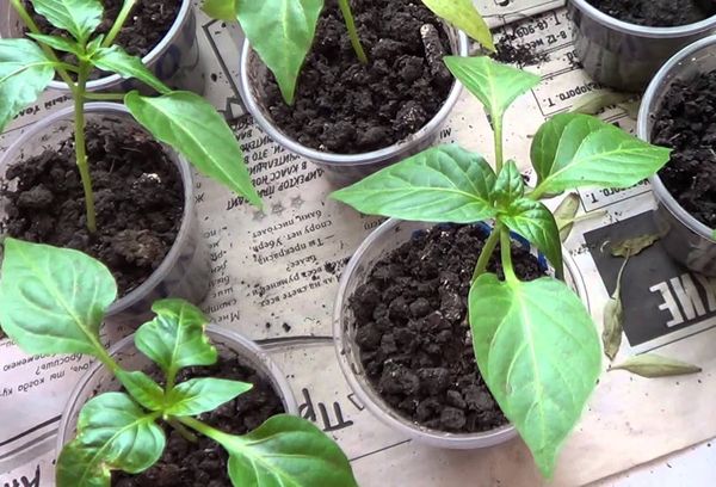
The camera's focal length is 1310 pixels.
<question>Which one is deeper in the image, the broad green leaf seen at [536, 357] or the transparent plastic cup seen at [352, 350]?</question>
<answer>the transparent plastic cup</answer>
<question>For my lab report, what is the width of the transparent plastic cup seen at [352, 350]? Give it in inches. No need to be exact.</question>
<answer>4 in</answer>
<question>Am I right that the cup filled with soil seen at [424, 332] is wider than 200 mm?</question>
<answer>nope</answer>
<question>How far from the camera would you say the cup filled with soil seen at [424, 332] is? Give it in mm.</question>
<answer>477 mm</answer>
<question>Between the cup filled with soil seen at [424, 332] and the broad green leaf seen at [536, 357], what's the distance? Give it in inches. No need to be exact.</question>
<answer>4 in</answer>
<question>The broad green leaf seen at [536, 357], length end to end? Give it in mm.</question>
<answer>56 mm</answer>
